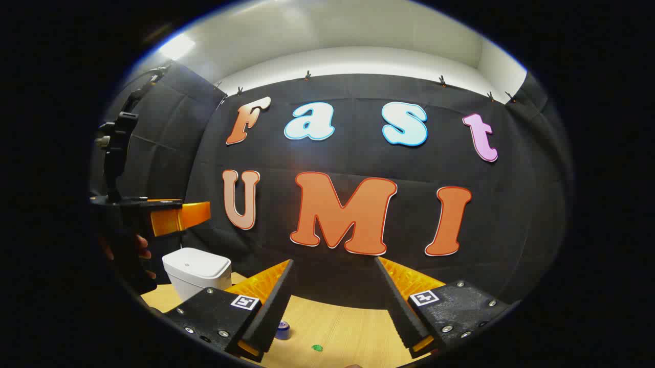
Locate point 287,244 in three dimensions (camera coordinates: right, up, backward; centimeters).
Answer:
(-15.6, -24.5, -58.1)

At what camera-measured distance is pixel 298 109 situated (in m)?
0.680

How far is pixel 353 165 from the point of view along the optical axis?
546 millimetres

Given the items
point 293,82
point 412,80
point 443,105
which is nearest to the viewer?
point 443,105

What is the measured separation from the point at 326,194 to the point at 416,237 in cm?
34.5

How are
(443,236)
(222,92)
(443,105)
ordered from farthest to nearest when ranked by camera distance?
(222,92) → (443,105) → (443,236)

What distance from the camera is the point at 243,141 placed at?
72.1 cm

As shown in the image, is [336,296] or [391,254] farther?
[336,296]

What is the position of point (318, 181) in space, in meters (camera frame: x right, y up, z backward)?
(-0.036, 0.025, -0.557)

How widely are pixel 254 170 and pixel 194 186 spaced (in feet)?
1.798

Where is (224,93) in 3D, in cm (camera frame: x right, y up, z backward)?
(-82.7, 85.6, -90.2)

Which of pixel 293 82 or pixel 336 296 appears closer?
pixel 336 296

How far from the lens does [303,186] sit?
0.570m

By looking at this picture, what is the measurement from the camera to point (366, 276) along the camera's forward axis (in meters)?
0.503

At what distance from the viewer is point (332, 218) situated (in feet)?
1.744

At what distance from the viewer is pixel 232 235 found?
66.4 cm

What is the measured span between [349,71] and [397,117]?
0.493 m

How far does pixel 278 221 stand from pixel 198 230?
0.652m

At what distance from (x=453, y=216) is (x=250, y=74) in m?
1.525

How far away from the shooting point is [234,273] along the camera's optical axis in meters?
0.683

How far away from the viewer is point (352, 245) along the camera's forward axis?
51.2 centimetres

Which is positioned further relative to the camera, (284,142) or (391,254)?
(284,142)

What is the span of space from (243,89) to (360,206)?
1.238 meters
